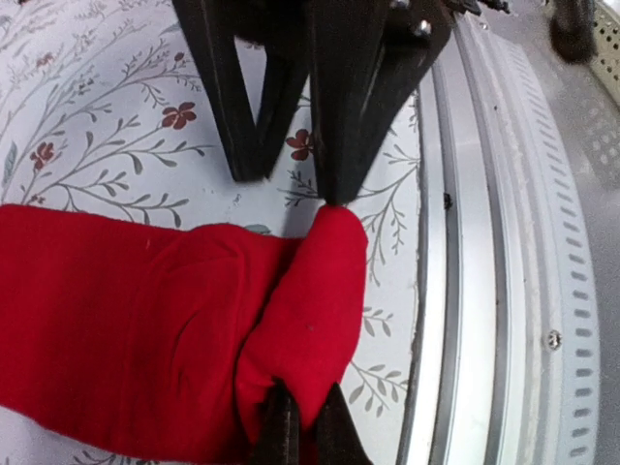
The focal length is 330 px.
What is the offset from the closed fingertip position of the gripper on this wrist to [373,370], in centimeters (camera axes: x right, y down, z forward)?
(2.4, 0.1, 1.9)

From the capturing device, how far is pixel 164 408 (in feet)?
0.283

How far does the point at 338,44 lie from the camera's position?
0.236ft

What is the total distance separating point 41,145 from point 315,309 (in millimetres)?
153

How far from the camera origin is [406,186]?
149 mm

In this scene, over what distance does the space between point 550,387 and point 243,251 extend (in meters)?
0.156

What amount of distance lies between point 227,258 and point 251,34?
8.4cm

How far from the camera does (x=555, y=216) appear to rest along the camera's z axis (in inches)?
6.35

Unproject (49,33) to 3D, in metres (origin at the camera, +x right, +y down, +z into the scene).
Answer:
(-0.186, -0.141, 0.159)

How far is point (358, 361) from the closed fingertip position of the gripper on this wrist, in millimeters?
27

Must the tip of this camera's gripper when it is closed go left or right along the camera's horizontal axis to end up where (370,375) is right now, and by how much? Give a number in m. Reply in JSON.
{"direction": "right", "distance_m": 0.023}

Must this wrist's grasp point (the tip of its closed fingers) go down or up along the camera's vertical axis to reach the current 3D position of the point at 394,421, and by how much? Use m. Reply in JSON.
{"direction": "down", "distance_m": 0.020}

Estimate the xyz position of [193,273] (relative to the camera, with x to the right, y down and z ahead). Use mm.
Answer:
(-38, 15, 105)

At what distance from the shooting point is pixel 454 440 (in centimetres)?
10.5

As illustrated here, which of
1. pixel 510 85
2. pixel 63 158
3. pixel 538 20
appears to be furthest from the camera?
pixel 538 20

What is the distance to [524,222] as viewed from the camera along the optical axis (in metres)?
0.154

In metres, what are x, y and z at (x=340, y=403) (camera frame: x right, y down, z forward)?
(0.009, 0.045, 0.077)

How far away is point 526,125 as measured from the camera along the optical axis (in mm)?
192

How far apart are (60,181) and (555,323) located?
249mm

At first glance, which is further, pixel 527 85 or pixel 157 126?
pixel 527 85

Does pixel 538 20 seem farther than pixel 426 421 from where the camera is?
Yes

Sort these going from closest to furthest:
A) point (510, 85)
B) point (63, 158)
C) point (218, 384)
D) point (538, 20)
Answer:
point (218, 384), point (63, 158), point (510, 85), point (538, 20)

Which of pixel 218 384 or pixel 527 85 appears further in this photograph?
pixel 527 85

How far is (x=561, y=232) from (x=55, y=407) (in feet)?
0.842

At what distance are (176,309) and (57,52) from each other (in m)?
0.193

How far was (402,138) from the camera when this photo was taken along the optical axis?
0.162 m

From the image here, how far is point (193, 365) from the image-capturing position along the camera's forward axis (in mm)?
92
